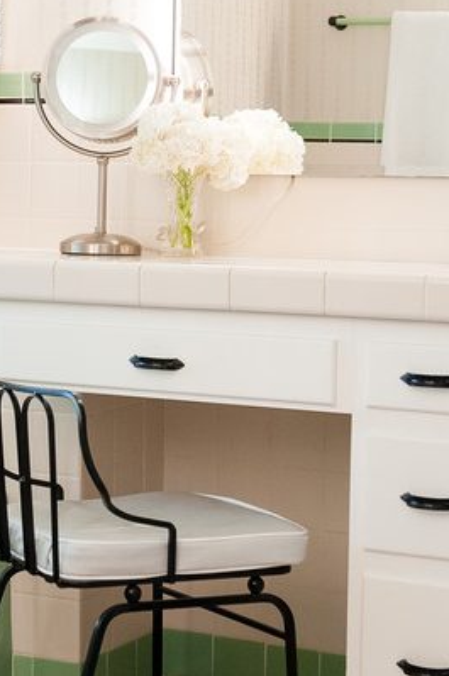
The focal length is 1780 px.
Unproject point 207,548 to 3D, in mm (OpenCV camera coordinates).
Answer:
(-26, 316, 2679)

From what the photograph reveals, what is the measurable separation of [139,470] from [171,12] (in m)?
0.91

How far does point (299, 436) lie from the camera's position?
349 centimetres

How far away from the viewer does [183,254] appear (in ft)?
11.0

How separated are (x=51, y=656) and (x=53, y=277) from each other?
30.5 inches

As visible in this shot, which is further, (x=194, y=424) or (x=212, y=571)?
(x=194, y=424)

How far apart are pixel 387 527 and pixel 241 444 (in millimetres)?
793

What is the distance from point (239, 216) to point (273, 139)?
26 cm

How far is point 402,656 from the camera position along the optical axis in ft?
9.15

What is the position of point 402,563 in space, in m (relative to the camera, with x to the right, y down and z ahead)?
(0.28, 0.35, 2.79)

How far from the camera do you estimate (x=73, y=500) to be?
3090 mm

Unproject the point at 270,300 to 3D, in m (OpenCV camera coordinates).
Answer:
(0.07, -0.06, 2.83)

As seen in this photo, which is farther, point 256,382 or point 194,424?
point 194,424

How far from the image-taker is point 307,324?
9.27 ft

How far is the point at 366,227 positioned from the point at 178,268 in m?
0.60

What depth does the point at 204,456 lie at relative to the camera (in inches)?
141

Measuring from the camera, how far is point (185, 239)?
3.32 metres

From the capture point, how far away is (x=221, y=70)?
3466 millimetres

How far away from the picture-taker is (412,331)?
2749mm

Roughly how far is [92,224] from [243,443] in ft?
1.77
